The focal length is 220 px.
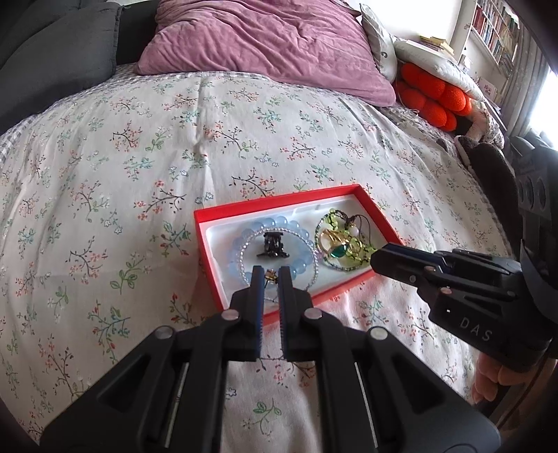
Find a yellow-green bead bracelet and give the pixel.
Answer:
(352, 258)

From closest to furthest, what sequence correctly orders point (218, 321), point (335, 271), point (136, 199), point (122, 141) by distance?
point (218, 321), point (335, 271), point (136, 199), point (122, 141)

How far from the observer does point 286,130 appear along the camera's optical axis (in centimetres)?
32.6

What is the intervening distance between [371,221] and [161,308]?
0.221m

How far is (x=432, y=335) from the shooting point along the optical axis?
17.5 cm

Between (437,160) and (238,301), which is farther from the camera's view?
(437,160)

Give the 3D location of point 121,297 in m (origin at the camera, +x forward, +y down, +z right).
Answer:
(0.145, 0.068, -0.129)

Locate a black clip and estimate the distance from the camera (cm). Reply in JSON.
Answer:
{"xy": [274, 246], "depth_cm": 16.2}

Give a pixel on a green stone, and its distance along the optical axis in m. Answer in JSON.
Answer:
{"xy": [337, 251], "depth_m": 0.176}

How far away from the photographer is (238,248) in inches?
6.33

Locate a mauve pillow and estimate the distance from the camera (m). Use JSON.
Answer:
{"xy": [265, 42], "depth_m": 0.431}

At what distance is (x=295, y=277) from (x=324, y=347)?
9.8cm

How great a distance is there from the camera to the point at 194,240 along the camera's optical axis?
20.0 centimetres

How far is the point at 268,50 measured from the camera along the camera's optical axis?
17.25 inches

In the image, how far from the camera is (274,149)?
30.5cm

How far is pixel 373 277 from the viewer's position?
21.7 centimetres

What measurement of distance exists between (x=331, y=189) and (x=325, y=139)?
0.177 meters

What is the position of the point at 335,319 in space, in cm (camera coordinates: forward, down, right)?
(7.5, 3.9, 2.6)

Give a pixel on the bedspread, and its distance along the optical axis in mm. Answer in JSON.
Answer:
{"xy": [140, 174], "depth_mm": 226}

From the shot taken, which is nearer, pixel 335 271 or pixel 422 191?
pixel 335 271

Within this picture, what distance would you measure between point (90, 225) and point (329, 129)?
1.293ft

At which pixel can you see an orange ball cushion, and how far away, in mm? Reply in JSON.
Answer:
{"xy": [434, 94], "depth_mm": 557}

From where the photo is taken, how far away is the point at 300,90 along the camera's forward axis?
417mm
